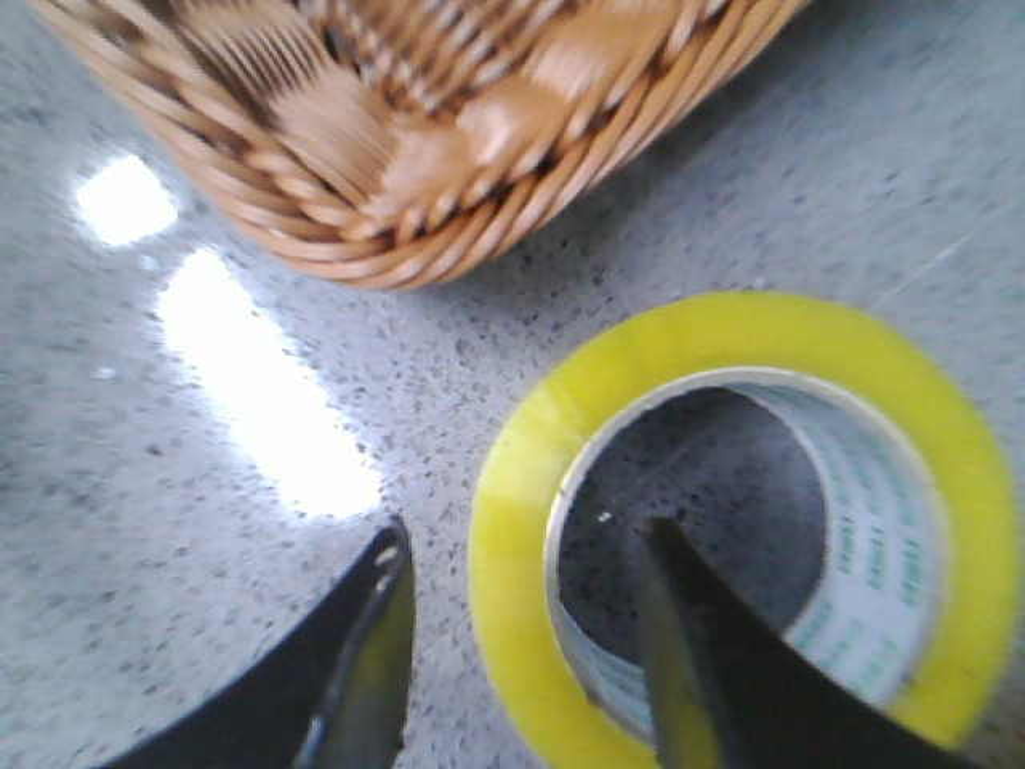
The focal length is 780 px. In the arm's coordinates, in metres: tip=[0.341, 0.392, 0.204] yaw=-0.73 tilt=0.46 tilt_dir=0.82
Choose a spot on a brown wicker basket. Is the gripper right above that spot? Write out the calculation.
Brown wicker basket: pixel (386, 140)
Going straight down, the gripper lands at: (519, 549)
Gap right in the picture ~ -0.026 m
Gap up in the picture ~ 0.086 m
Picture right, in the arm's axes = (cos(yaw), sin(yaw)) = (cos(-0.73), sin(-0.73)) = (0.745, -0.667)
Picture up, in the arm's axes = (-sin(yaw), cos(yaw)) = (0.667, 0.745)
Move = gap right * picture right + gap up * picture up = -0.026 * (0.745, -0.667) + 0.086 * (0.667, 0.745) = (0.038, 0.081) m
Target = tip + move = (0.341, 0.392) + (0.038, 0.081) = (0.379, 0.473) m
Length of the move = sqrt(0.038**2 + 0.081**2) = 0.089 m
Lined up (within 0.02 m)? 0.089 >= 0.02, so no
